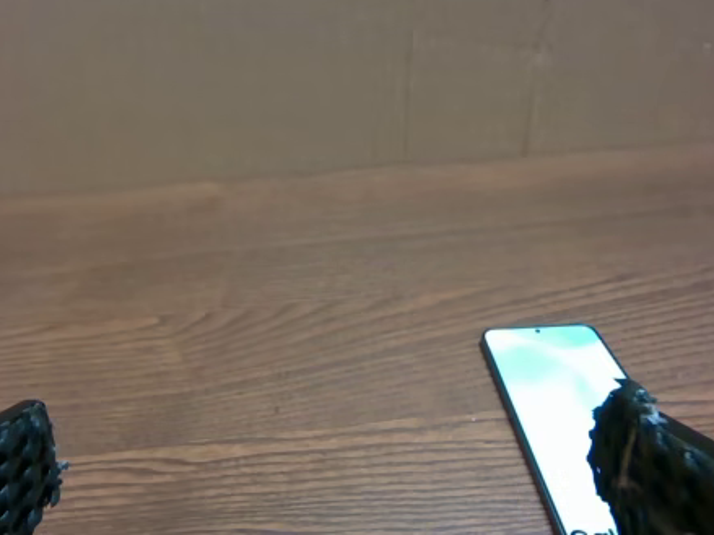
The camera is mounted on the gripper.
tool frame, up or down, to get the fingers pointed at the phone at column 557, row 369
down
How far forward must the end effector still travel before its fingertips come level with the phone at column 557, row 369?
0.18 m
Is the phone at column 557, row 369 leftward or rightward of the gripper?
right
